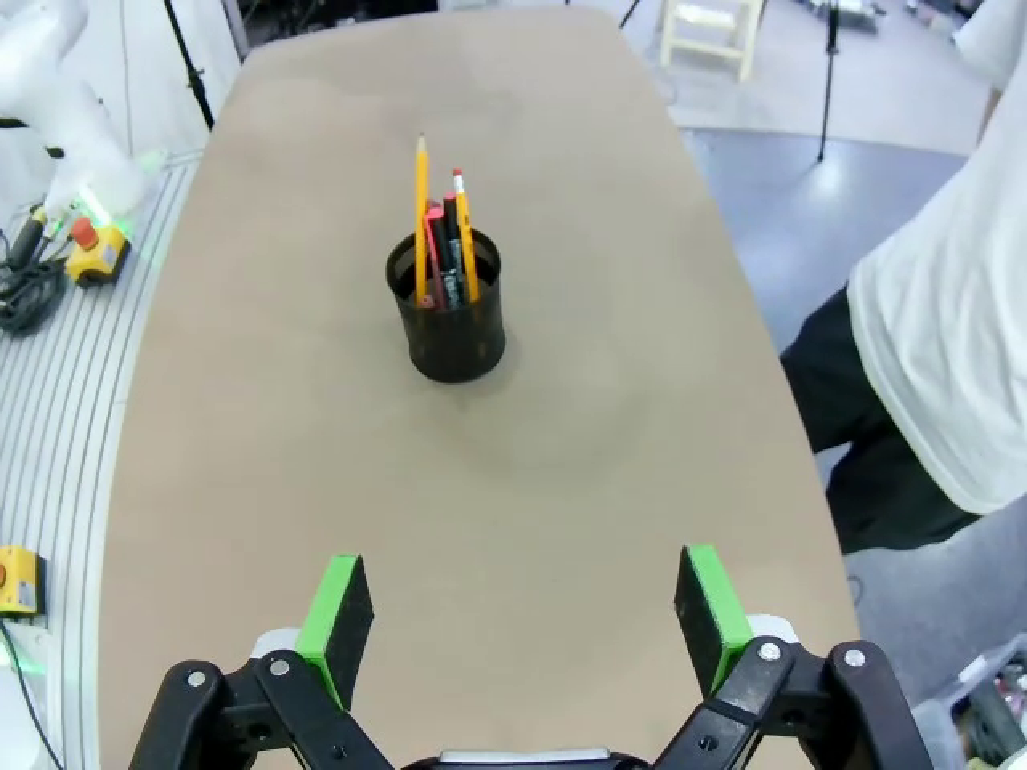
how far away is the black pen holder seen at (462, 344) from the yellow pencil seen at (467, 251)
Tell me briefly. Roughly 0.069 meters.
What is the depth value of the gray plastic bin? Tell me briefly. Looks like 0.909 meters.
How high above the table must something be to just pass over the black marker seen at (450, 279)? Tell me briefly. It reaches 0.114 meters.
